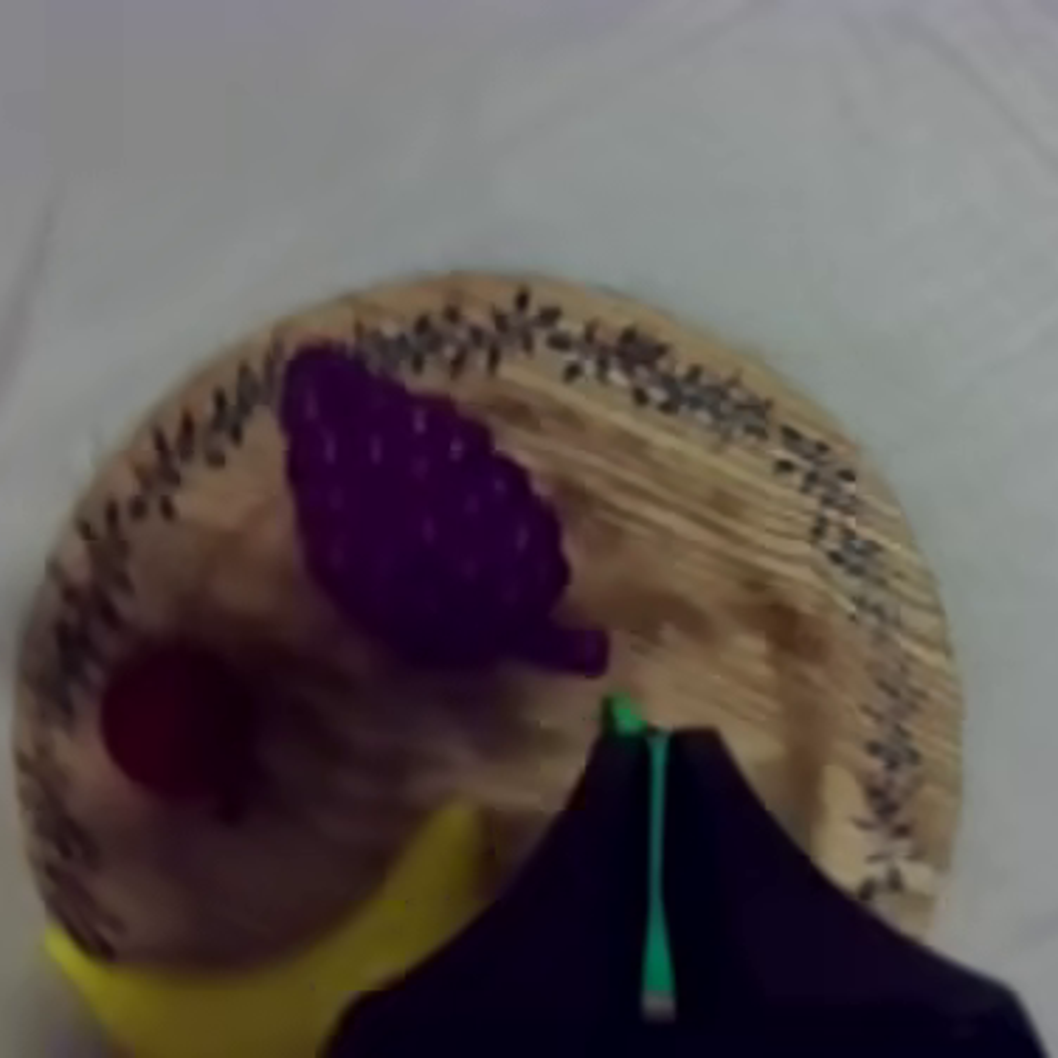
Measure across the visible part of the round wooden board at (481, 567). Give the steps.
Real span ≈ 18.2 cm
Endpoints: (469, 276), (493, 818)
Span in pixels = √((493 − 469)² + (818 − 276)²) = 543 px
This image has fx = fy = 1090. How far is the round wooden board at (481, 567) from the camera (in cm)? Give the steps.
Depth = focal length × real span ÷ span in pixels = 1090 × 18.2 ÷ 543 = 36.5 cm
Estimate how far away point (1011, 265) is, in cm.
39.2
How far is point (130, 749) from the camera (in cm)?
30.2
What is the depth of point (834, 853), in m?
0.353
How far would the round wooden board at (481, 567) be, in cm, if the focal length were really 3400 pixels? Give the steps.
Depth = focal length × real span ÷ span in pixels = 3400 × 18.2 ÷ 543 = 114.0 cm
